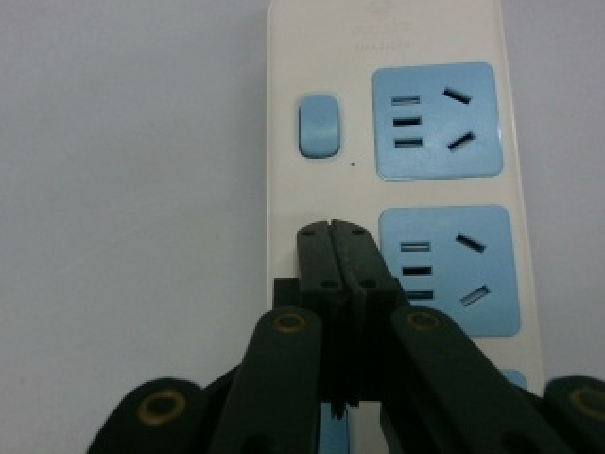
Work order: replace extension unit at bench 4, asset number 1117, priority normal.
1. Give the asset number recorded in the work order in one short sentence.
The asset number is 1117.
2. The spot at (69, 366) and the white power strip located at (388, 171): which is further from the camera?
the spot at (69, 366)
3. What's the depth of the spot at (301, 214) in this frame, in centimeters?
approximately 11.5cm
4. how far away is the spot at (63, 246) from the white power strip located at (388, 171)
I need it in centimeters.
approximately 12.1cm
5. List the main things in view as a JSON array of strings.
["black gripper", "white power strip", "blue socket panels", "blue switch", "light grey surface"]
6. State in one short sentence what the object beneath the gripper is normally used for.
It is used to supply mains electricity to several plugged-in devices.
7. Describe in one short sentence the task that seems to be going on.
The closed gripper seems to be positioned to press a switch on the power strip.
